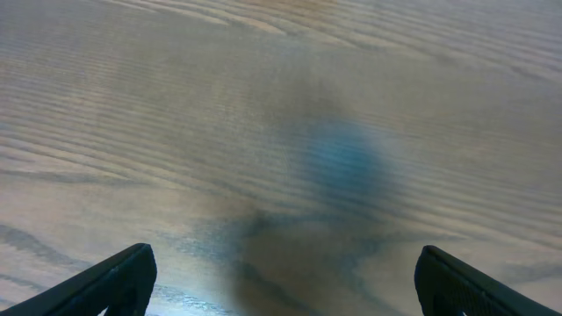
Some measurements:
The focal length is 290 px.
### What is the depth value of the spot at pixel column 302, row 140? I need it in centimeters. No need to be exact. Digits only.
24

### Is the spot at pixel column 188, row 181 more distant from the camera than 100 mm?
yes

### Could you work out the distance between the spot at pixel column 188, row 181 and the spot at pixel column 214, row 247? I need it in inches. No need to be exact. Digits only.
2

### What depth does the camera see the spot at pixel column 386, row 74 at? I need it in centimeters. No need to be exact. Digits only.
28

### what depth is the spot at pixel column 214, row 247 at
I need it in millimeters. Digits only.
205

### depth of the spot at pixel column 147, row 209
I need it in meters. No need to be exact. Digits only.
0.21

